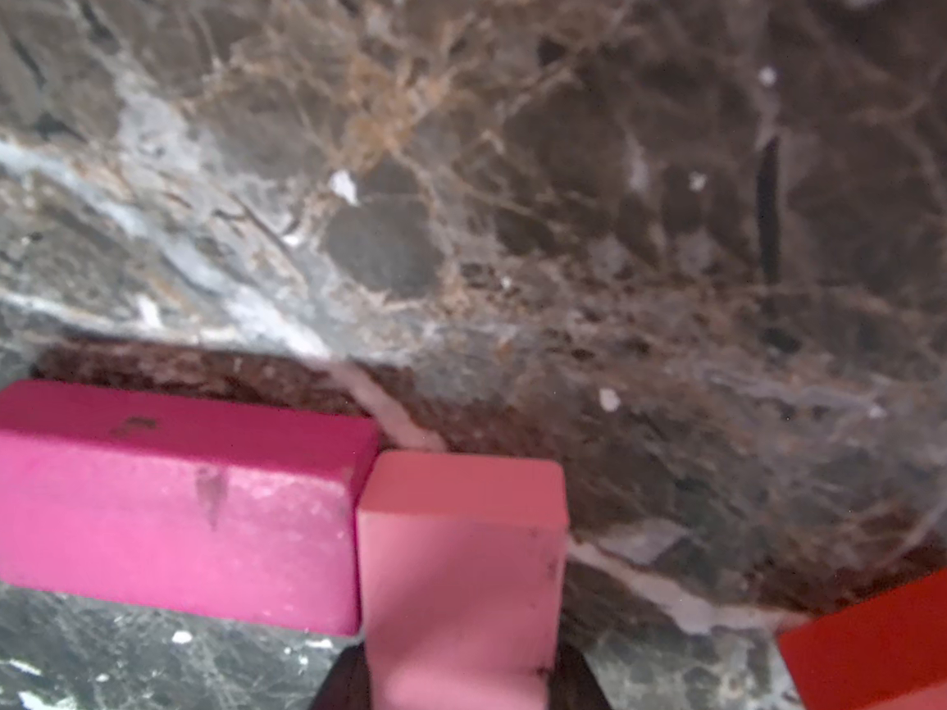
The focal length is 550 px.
Is the pink brick seen at [460, 591] less than 10 mm from the gripper's fingertips?
A. No
B. Yes
-> A.
